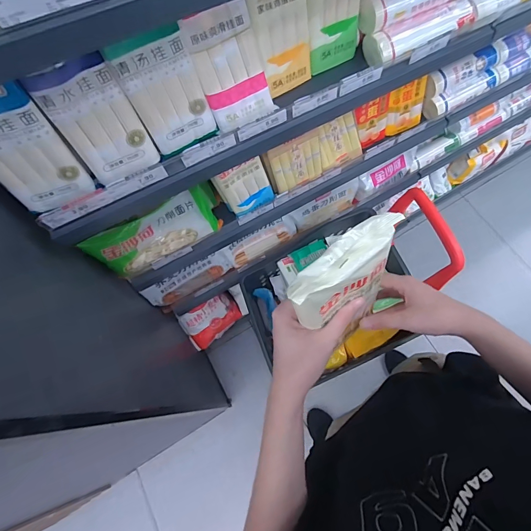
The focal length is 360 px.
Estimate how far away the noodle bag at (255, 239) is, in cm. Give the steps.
Edges: (228, 260), (295, 224)
Physical span ≈ 24.7 cm
Span in pixels = √((295 - 228)² + (260 - 224)²) = 76 px
Depth = focal length · physical span / span in pixels = 360 · 24.7 / 76 = 117.0 cm
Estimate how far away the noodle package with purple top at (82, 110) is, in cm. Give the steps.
Edges: (56, 64), (124, 178)
Physical span ≈ 20.5 cm
Span in pixels = √((124 - 56)² + (178 - 64)²) = 133 px
Depth = focal length · physical span / span in pixels = 360 · 20.5 / 133 = 55.5 cm
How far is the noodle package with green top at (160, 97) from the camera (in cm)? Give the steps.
Edges: (137, 35), (182, 150)
Physical span ≈ 20.0 cm
Span in pixels = √((182 - 137)² + (150 - 35)²) = 123 px
Depth = focal length · physical span / span in pixels = 360 · 20.0 / 123 = 58.5 cm
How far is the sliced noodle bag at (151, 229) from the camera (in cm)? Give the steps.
Edges: (85, 253), (212, 192)
Physical span ≈ 33.3 cm
Span in pixels = √((212 - 85)² + (253 - 192)²) = 141 px
Depth = focal length · physical span / span in pixels = 360 · 33.3 / 141 = 85.0 cm
